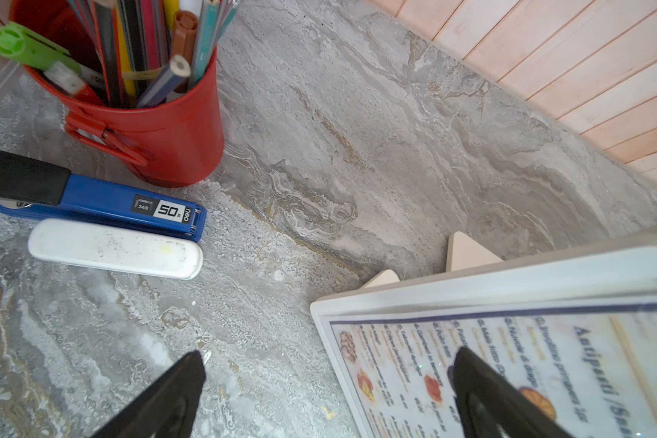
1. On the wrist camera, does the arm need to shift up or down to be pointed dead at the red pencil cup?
up
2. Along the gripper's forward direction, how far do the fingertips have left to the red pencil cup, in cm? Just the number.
11.0
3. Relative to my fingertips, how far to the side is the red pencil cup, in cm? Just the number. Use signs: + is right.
-10.6
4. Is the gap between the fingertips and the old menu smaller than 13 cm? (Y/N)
Y
